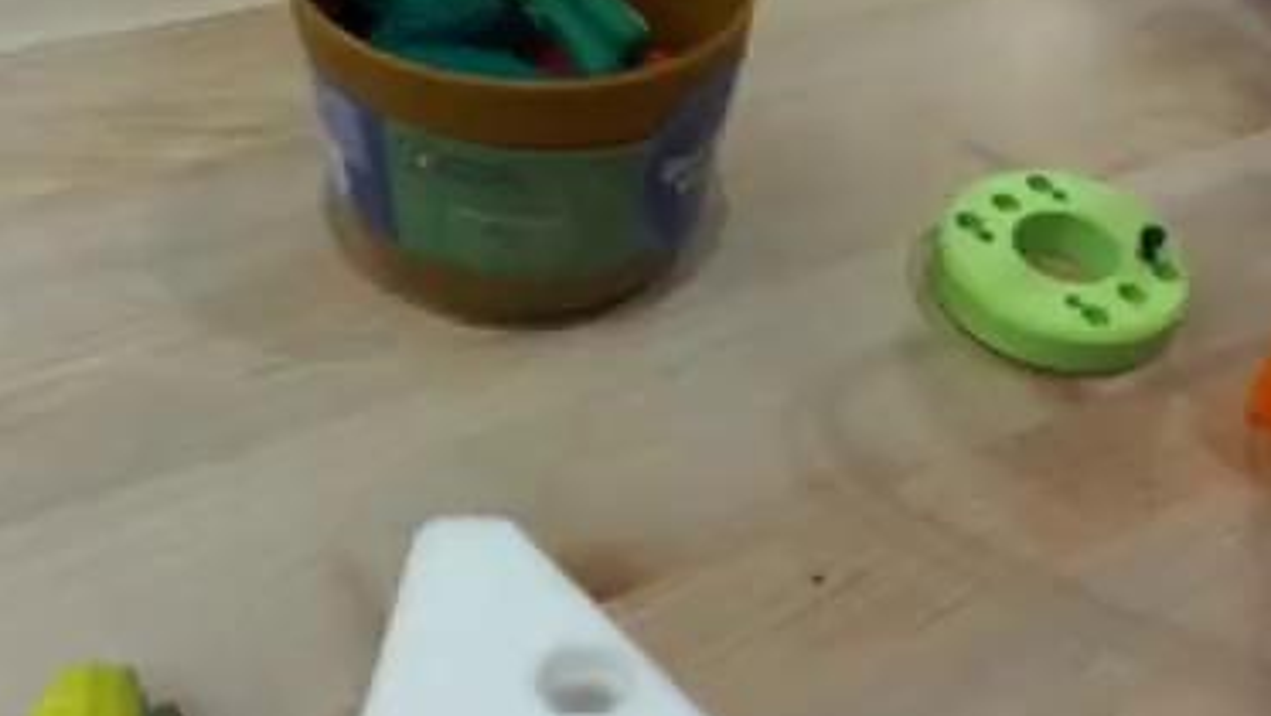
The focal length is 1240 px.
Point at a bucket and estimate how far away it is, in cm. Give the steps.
Location: (523, 185)
Edges: (315, 86), (730, 86)
Span in pixels = 730 - 315 = 415 px
Actual span ≈ 11.8 cm
Distance from the camera = focal length · actual span / span in pixels = 1240 · 11.8 / 415 = 35.3 cm
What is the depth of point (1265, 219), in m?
0.490
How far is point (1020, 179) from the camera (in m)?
0.456
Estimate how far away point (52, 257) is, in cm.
40.1
